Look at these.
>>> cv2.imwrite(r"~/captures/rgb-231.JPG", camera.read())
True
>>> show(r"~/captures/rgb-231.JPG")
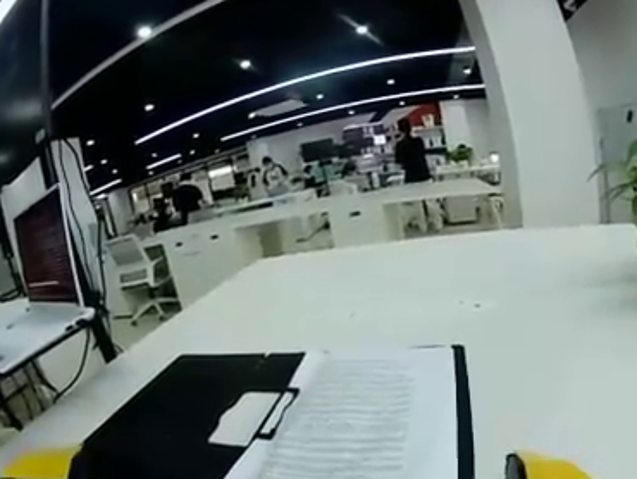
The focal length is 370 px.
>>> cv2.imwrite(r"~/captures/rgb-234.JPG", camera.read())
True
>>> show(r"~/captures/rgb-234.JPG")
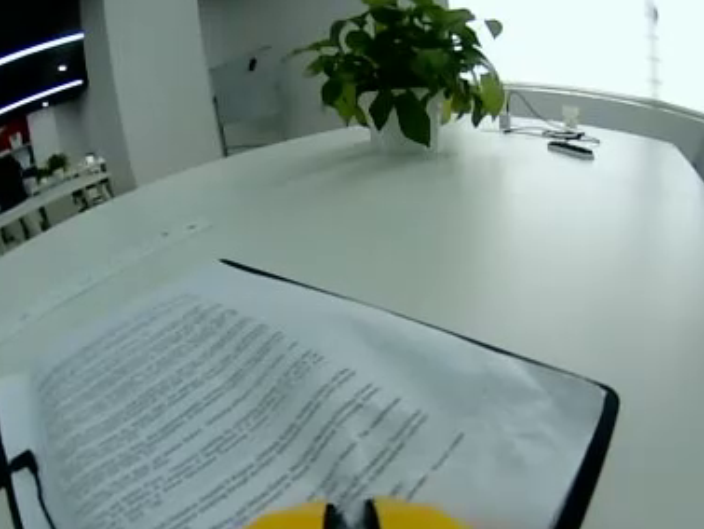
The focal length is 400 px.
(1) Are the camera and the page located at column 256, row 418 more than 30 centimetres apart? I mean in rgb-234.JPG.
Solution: No.
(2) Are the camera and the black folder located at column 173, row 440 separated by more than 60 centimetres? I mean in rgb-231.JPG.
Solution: No.
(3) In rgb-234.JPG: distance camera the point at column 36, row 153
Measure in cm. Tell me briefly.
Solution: Depth: 448 centimetres.
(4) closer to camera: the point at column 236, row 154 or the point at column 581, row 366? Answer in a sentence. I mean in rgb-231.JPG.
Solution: It's the point at column 581, row 366.
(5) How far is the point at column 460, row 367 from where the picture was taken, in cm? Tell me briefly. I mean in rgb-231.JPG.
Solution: 41 centimetres or so.
